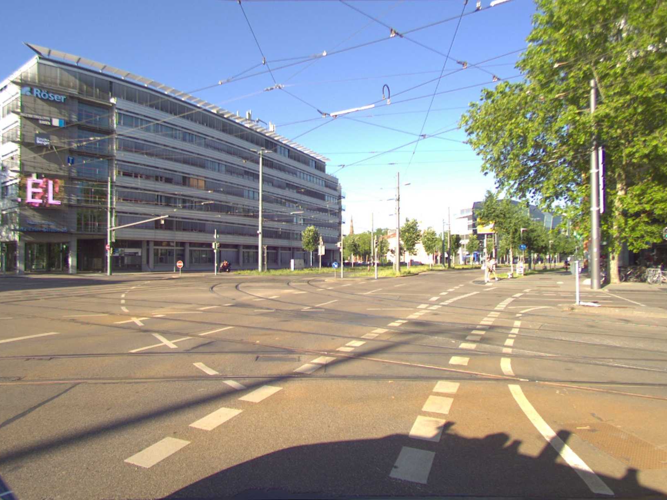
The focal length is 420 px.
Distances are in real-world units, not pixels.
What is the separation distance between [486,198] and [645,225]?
46.4 ft

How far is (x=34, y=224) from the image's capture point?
4478cm

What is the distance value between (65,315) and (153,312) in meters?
2.33

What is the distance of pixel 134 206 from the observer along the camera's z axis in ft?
174

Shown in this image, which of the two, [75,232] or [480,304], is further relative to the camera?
[75,232]

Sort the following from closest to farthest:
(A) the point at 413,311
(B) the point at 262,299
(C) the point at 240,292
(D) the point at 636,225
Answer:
(A) the point at 413,311, (B) the point at 262,299, (C) the point at 240,292, (D) the point at 636,225

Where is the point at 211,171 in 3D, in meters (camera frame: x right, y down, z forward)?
(-19.31, -11.99, 64.48)

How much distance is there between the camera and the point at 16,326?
8.84 m

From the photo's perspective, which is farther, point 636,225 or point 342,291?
point 636,225

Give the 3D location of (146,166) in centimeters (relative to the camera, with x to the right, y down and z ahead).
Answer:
(-2553, -1105, 5472)

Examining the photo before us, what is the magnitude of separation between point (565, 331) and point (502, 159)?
90.1ft

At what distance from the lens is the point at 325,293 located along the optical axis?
18.0m

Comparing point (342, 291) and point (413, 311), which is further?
point (342, 291)

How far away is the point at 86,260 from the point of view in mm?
54506

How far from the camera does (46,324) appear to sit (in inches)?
367

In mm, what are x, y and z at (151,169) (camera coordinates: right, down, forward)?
(-25025, -10765, 55302)

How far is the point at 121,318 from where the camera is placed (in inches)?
402

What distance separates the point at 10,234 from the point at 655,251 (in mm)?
71563

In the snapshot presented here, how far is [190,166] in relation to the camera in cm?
6090

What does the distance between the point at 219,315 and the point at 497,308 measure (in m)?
8.11

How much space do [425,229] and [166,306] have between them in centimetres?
5114

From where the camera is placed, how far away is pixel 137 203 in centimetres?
5370

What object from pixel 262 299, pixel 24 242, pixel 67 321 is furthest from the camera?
pixel 24 242
